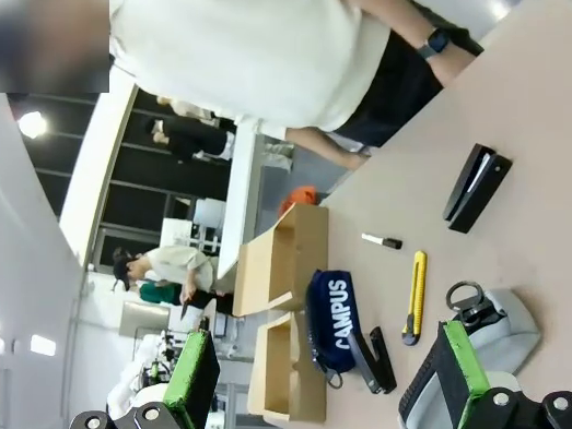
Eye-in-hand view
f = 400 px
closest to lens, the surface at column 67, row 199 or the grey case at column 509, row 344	the grey case at column 509, row 344
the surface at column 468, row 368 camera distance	0.10 meters
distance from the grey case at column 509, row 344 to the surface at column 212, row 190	6.80 meters
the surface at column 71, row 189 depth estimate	6.19 meters
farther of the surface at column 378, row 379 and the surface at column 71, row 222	the surface at column 71, row 222
